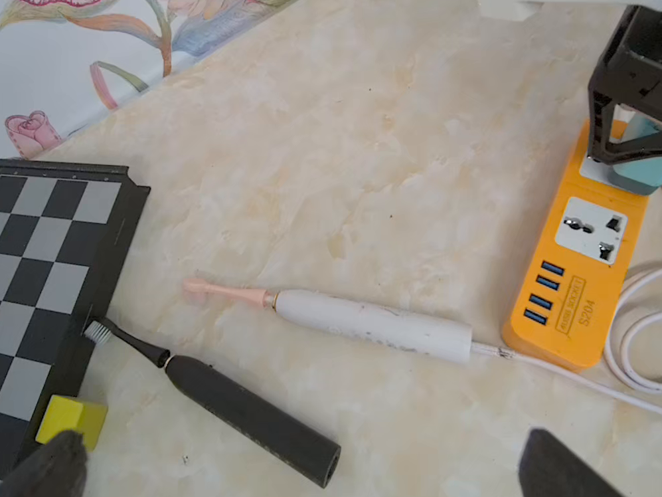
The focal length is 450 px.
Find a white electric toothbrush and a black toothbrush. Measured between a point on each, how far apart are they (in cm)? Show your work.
White electric toothbrush: at (369, 323), depth ≈ 29.6 cm
Black toothbrush: at (252, 416), depth ≈ 29.1 cm
Offset in the image plane ≈ 9.5 cm
Depth offset = 29.6 - 29.1 = 0.5 cm
Straight-line distance = √(offset in the image plane² + depth offset²) = √(9.5² + 0.5²) = 9.5 cm
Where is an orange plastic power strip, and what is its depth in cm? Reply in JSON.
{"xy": [569, 300], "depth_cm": 26.4}
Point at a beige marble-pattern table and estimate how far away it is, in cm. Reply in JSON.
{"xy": [364, 125], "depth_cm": 39.0}
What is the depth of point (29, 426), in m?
0.311
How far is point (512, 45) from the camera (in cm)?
38.6
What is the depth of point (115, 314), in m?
0.374
